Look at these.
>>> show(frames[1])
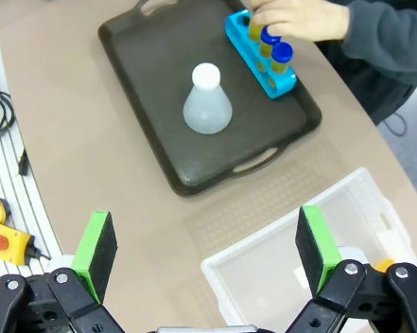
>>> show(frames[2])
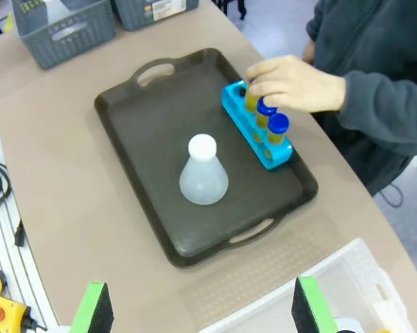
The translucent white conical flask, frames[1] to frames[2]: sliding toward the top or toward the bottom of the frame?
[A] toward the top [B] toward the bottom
[B] toward the bottom
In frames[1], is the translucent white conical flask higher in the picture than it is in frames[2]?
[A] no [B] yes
[B] yes
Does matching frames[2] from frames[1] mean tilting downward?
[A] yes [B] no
[B] no
